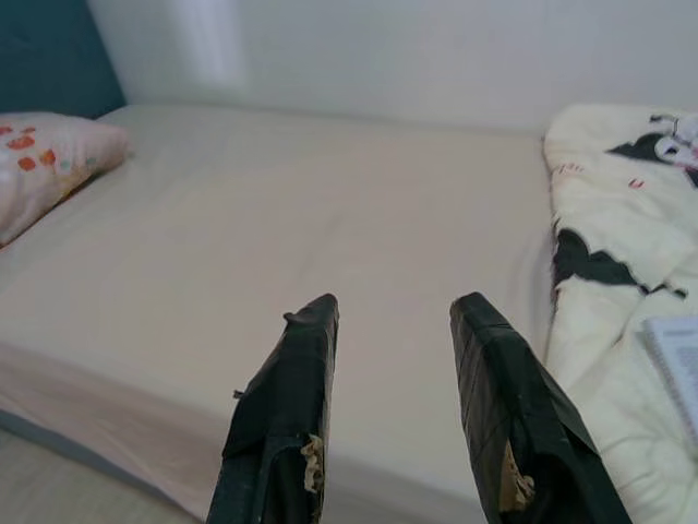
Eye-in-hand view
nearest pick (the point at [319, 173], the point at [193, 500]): the point at [193, 500]
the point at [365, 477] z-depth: 44.9 cm
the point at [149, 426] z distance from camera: 56.4 cm
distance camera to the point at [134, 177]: 95.2 cm
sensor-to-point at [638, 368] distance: 42.7 cm
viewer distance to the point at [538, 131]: 99.8 cm
